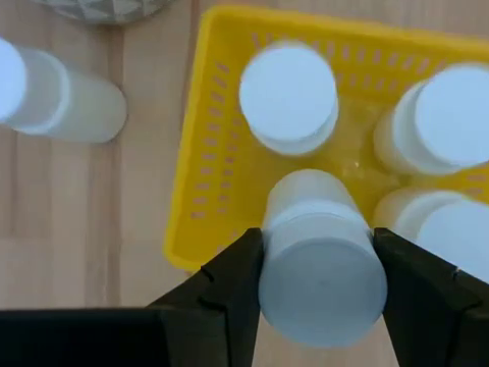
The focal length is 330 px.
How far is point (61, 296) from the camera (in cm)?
20.7
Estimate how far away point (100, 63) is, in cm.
20.0
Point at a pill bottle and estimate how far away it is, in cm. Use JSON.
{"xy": [318, 267], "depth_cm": 8.3}
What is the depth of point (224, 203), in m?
0.177
